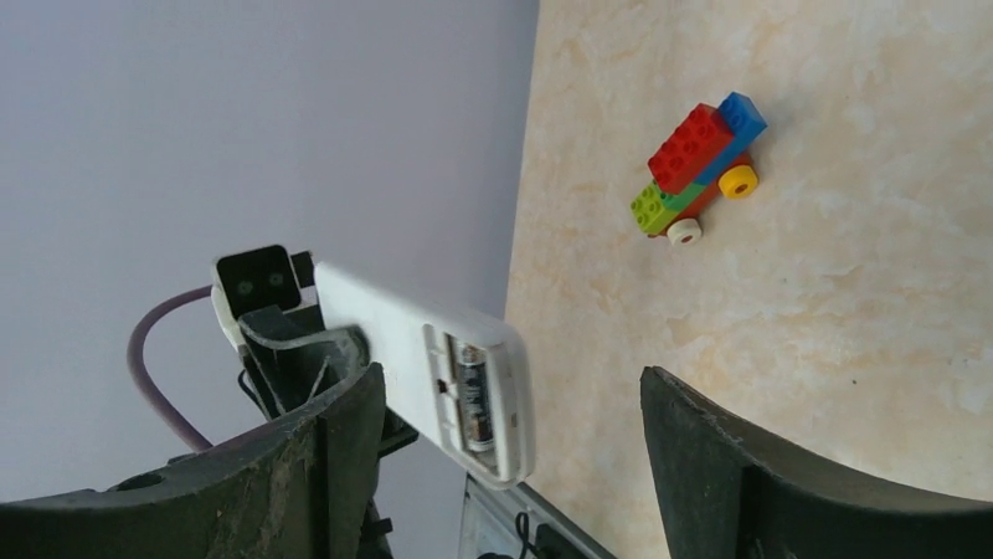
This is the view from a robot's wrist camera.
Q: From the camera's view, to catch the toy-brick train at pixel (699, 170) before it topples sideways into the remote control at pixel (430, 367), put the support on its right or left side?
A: left
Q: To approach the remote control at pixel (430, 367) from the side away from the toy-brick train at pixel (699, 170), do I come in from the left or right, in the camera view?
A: left
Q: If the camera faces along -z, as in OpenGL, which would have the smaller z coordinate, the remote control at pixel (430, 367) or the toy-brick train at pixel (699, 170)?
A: the toy-brick train
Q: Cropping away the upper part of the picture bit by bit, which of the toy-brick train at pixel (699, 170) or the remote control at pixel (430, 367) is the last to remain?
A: the remote control
